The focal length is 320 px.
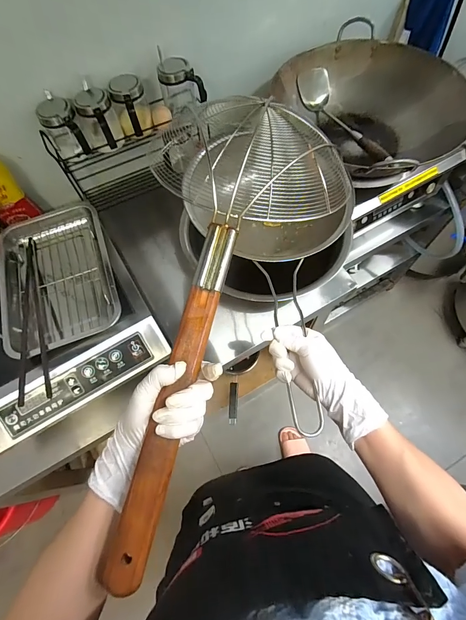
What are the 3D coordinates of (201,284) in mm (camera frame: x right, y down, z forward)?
(-36, -29, 360)

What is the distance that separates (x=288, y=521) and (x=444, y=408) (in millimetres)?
1290

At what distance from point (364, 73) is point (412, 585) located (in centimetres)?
103.3

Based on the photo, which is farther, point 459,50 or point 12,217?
point 459,50

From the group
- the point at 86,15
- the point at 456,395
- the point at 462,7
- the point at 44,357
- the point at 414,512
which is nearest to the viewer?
the point at 414,512

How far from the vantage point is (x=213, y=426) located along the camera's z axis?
126.8cm

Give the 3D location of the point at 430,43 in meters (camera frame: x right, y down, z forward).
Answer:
(0.552, -0.743, 0.882)

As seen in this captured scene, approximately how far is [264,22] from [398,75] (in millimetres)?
502

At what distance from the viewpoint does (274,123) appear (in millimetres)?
428

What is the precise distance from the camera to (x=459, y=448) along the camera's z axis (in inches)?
48.80

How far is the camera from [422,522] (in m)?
0.33

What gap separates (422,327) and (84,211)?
4.657 ft

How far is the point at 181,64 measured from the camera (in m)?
0.68

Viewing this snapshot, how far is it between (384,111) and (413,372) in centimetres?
101.7

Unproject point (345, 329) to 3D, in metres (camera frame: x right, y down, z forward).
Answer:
(0.494, 0.084, 1.392)

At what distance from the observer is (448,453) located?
1.24 metres

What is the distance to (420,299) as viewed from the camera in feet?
4.88

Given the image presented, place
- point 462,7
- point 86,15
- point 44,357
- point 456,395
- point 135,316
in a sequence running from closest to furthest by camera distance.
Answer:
point 44,357
point 135,316
point 86,15
point 462,7
point 456,395

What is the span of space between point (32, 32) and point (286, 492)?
1.02 m

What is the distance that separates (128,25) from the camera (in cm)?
74.6

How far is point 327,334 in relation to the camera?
1.36 metres

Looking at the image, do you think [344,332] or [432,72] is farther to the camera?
[344,332]
